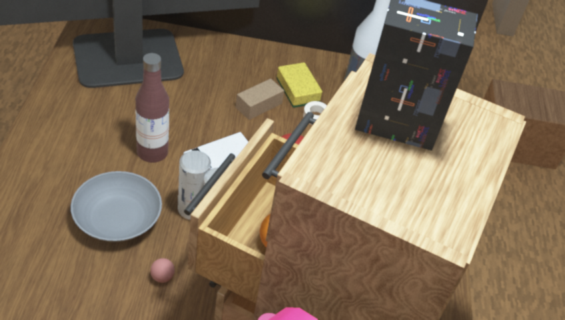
For the box near (259, 99) versus the bottle near (152, 113), closer to the camera is the bottle.
The monitor near (128, 48) sits one hundred fifty-three centimetres from the camera.
In the real scene, the box near (259, 99) and the bowl near (116, 206) are separated by thirty-eight centimetres, point to point.
The picture puts the surface at (164, 37) at a depth of one hundred sixty-four centimetres.
The distance between the lens and the bowl near (116, 206) is one hundred thirty-one centimetres.
A straight line from the surface at (432, 141) to the surface at (245, 244) would be thirty-seven centimetres long.
From the look of it, the surface at (95, 77) is one hundred fifty-two centimetres from the camera.
The z-distance from the camera to the surface at (196, 174) is one hundred twenty-two centimetres.
